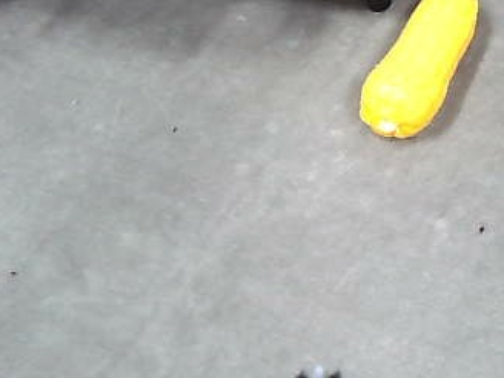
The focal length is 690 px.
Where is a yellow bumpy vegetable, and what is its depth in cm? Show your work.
Pixel: (404, 92)
Opposite edges: (396, 41), (450, 79)
Size in the image = sqrt((450 - 396)^2 + (79 - 41)^2) = 66 px
Real size: about 4.0 cm
Distance = focal length * real size / size in the image = 690 * 4.0 / 66 = 41.8 cm
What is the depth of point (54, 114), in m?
0.481
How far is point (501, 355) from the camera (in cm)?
33.9
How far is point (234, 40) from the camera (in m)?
0.496
